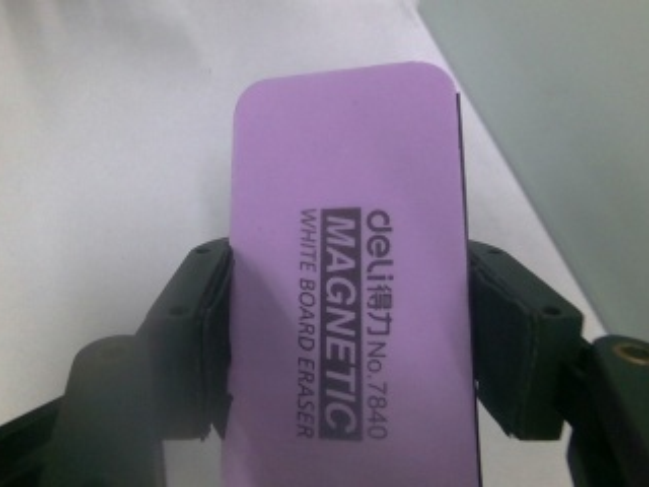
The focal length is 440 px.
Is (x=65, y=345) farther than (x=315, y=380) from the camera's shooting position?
Yes

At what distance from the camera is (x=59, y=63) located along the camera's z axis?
0.607 feet

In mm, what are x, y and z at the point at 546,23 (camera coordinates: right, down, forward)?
(73, -72, 147)

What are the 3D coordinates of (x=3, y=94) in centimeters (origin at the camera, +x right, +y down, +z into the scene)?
(-13.7, -6.3, 17.9)

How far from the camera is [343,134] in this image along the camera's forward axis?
0.087 metres

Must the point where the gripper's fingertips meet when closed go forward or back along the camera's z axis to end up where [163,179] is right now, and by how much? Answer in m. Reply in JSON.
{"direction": "forward", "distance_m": 0.051}

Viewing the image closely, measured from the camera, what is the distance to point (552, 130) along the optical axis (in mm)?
150

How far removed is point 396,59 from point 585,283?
0.370ft

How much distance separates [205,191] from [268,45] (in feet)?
0.246

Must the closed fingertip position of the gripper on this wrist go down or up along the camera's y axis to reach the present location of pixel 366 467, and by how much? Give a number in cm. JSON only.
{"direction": "down", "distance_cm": 3.1}

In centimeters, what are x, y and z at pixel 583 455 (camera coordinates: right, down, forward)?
(3.8, 3.1, 6.6)

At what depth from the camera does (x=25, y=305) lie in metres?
0.145

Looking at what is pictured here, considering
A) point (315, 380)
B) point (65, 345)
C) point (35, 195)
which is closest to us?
point (315, 380)

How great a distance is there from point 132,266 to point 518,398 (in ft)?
0.417

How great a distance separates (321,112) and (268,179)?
17 millimetres

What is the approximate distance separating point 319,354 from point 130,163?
126 millimetres

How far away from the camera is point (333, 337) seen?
0.256ft

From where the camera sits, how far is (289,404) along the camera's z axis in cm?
7.7

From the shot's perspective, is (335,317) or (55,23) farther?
(55,23)

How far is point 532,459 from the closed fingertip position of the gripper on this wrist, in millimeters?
81

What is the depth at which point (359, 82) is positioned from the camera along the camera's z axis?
0.292 feet

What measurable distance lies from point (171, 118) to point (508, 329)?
0.496ft

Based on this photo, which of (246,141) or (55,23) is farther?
(55,23)

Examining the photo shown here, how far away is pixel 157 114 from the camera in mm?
175

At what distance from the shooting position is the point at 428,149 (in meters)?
0.085

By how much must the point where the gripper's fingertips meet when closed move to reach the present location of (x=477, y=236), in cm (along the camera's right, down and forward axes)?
(5.0, -0.9, 4.4)

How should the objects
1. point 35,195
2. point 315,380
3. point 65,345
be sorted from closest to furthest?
point 315,380
point 65,345
point 35,195
